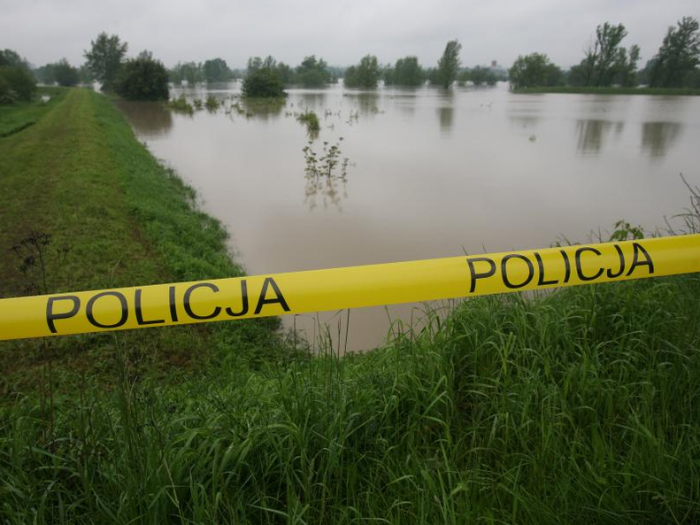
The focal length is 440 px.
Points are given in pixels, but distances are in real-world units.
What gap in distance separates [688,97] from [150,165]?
4122 centimetres

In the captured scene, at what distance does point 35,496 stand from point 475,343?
7.21ft

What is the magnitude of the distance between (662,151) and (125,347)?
15995 mm

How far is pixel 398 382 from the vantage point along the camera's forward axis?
2308 millimetres

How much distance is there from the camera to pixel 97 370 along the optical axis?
137 inches

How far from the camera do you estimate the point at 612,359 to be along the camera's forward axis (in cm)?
258

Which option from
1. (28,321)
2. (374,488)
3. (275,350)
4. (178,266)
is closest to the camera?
(28,321)

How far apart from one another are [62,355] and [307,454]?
2.87 m

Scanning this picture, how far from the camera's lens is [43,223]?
6707 millimetres

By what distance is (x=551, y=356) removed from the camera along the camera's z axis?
2.57 m

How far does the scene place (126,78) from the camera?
41.0 metres

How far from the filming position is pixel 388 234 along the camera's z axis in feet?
25.6

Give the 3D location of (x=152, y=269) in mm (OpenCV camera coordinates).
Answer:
(-2493, 89, 5434)

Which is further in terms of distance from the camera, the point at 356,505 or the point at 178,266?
the point at 178,266

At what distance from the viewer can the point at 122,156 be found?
12.3 meters

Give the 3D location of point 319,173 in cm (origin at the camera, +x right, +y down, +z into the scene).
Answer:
(-82, -233, 1140)

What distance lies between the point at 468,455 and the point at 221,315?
127cm

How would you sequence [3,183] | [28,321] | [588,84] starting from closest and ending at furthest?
[28,321] < [3,183] < [588,84]

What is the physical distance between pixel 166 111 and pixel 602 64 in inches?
2142

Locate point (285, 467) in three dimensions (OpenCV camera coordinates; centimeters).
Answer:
(-26, 82, 174)

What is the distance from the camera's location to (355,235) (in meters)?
7.78

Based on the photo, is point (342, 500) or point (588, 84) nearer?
point (342, 500)

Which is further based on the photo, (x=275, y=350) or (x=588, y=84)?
(x=588, y=84)
